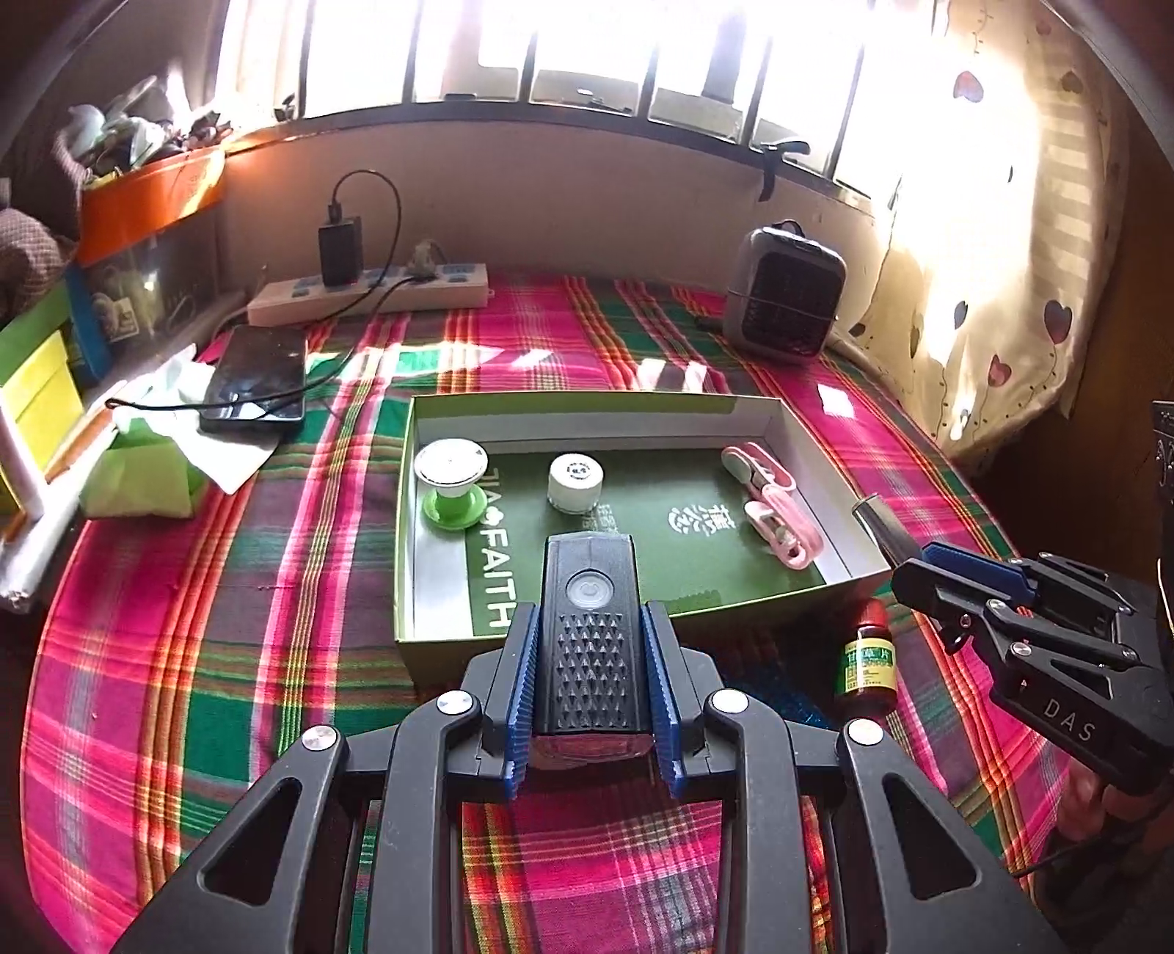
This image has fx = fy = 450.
A person stands opposite the camera, facing it. Is 'reach right from the small green-labelled bottle at pixel [869, 657]' the right advice for getting the power strip?
[A] no
[B] yes
[B] yes
To touch the small green-labelled bottle at pixel [869, 657], would the camera have to travel farther than the power strip is from it?
[A] yes
[B] no
[B] no
Suppose a tracker confused the two and placed the green-and-white spool at the small green-labelled bottle at pixel [869, 657]'s location. In the image, is its error toward the right or left?
[A] left
[B] right
[B] right
To touch the power strip, would the camera have to travel farther than the small green-labelled bottle at pixel [869, 657] is from it?
[A] yes
[B] no
[A] yes
